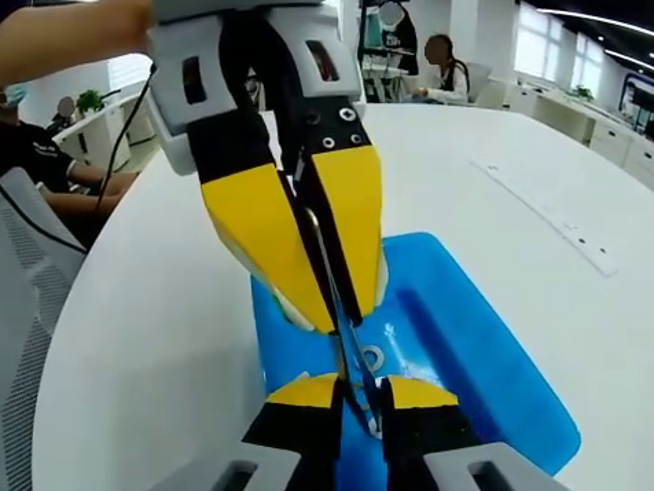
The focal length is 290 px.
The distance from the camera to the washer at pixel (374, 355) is 174 millimetres.
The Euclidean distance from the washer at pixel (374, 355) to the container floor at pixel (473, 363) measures 62 millimetres.
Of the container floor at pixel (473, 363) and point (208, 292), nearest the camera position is the container floor at pixel (473, 363).
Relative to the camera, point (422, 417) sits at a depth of 73 millimetres.
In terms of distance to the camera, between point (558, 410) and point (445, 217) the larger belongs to point (445, 217).
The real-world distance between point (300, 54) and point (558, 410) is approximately 186 millimetres.
